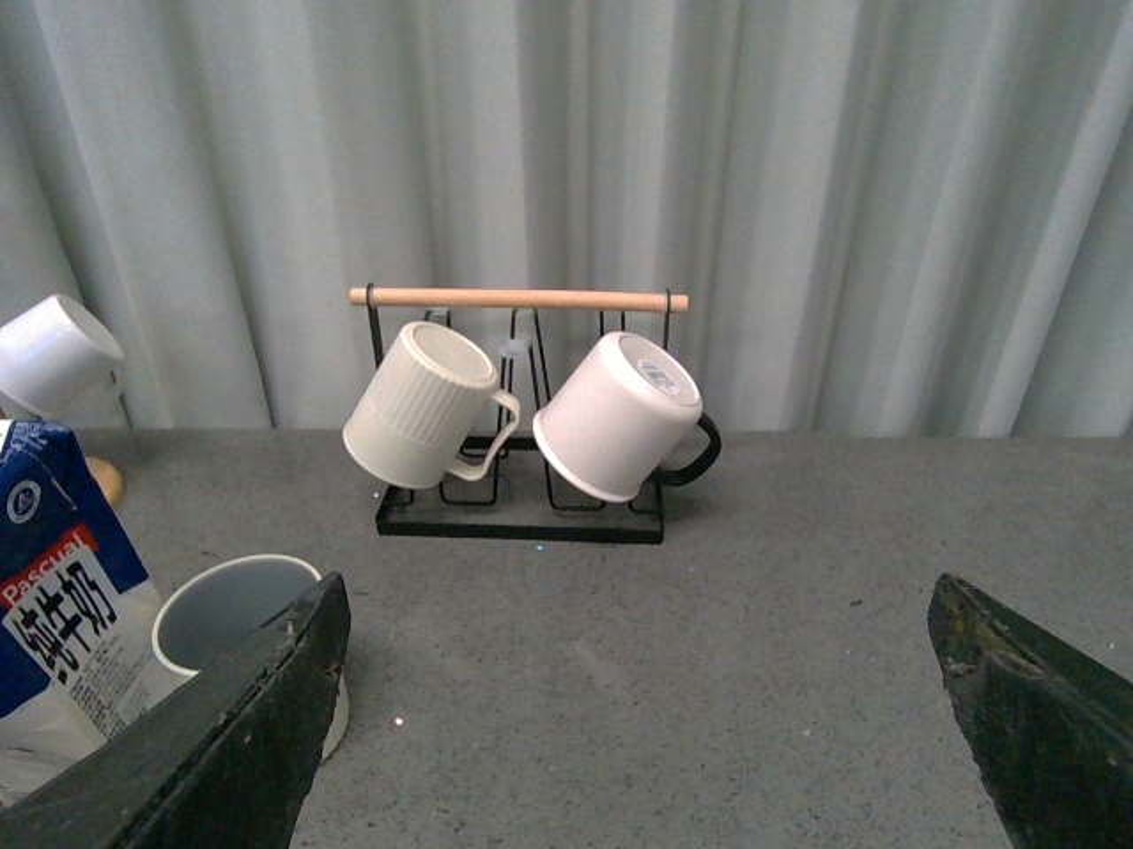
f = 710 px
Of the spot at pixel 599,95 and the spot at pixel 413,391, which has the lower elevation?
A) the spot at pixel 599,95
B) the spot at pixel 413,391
B
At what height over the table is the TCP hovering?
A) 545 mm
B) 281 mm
B
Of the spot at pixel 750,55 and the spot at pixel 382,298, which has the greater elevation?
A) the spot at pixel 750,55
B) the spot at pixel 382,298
A
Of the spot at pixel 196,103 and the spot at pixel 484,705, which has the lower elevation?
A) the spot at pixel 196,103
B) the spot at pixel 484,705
B
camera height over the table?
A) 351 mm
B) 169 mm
A
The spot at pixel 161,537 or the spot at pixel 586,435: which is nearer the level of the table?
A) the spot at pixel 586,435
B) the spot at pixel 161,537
B
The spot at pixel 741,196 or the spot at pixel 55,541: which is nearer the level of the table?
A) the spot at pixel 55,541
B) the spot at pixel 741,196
A
